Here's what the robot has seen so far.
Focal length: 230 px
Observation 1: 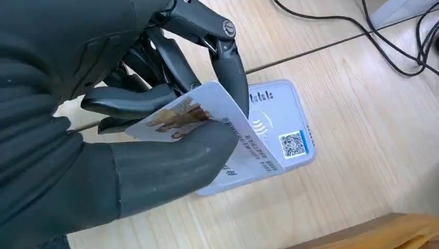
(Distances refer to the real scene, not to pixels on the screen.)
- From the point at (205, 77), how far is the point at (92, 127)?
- 0.122 m.
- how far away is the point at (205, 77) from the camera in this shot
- 0.246 m.
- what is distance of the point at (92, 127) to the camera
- 0.209 m.
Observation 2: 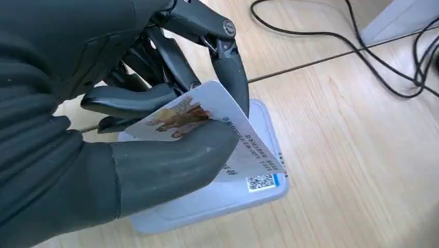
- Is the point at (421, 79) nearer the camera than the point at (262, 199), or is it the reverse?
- The point at (262, 199).
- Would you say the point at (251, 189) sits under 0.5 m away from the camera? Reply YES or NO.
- YES.
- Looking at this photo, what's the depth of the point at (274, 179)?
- 0.195 m.
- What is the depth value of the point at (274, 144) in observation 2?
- 0.202 m.
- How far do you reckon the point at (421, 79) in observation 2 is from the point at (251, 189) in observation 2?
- 0.302 m.
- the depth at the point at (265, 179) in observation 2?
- 0.193 m.
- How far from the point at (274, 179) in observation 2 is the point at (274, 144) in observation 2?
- 0.030 m.
